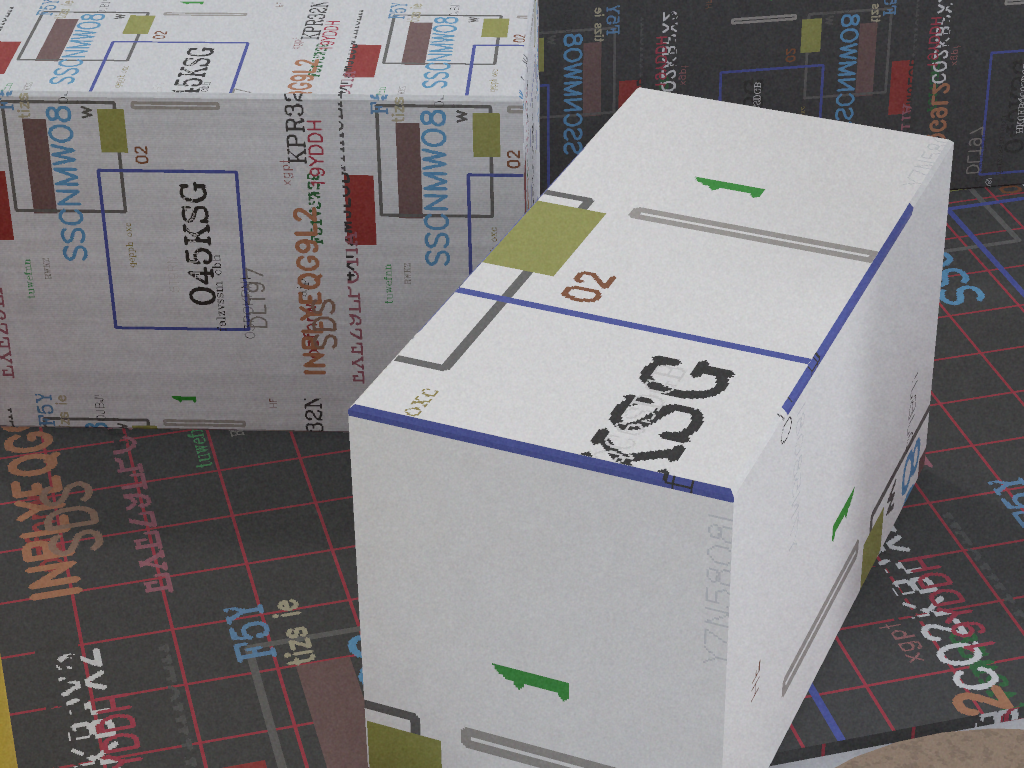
[request] hey which is further back, the box at (x=650, y=445) or the spot at pixel (x=467, y=254)
[reply] spot at pixel (x=467, y=254)
[request] hey which is further back, the spot at pixel (x=488, y=493) or the spot at pixel (x=925, y=524)
[reply] spot at pixel (x=925, y=524)
[request] hey which is further back, the spot at pixel (x=213, y=360) or the spot at pixel (x=953, y=229)
[reply] spot at pixel (x=953, y=229)
[request] The spot at pixel (x=350, y=592): less than 600 millimeters from camera? Write 1 for yes and 0 for no.
[reply] 1
